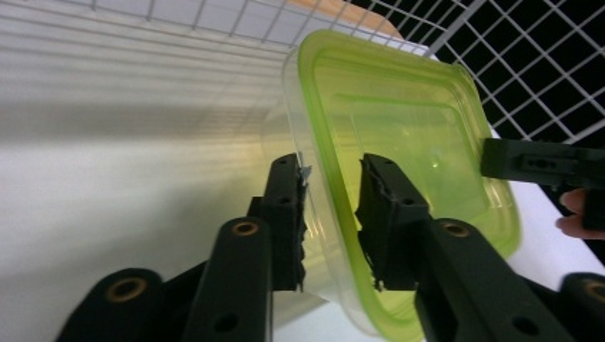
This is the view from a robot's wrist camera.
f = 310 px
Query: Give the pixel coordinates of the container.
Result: 405,128
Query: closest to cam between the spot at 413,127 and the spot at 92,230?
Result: the spot at 92,230
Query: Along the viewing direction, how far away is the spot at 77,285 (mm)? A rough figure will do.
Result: around 93 mm
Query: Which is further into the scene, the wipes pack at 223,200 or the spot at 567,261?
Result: no wipes pack in this image
